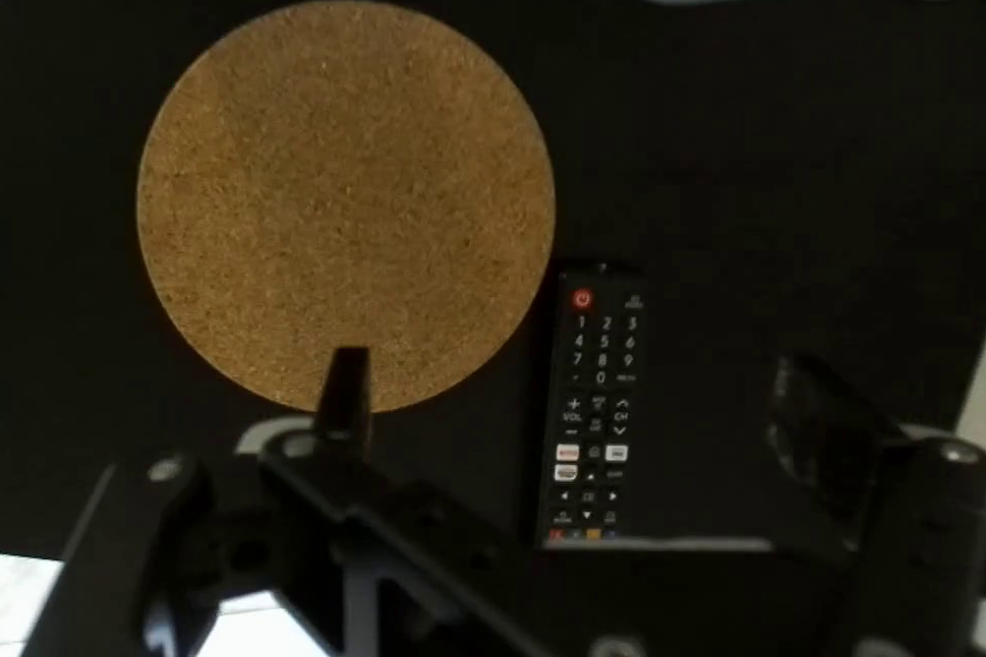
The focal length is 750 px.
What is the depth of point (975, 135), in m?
0.362
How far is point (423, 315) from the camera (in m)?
0.339
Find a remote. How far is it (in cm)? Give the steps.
Position in the image: (597, 414)
Opposite edges: (547, 403), (631, 411)
Size in the image = √((631 - 547)² + (411 - 403)²) = 84 px
Actual size ≈ 4.0 cm
Depth = focal length · actual size / size in the image = 750 · 4.0 / 84 = 35.7 cm
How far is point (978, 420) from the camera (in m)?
0.392
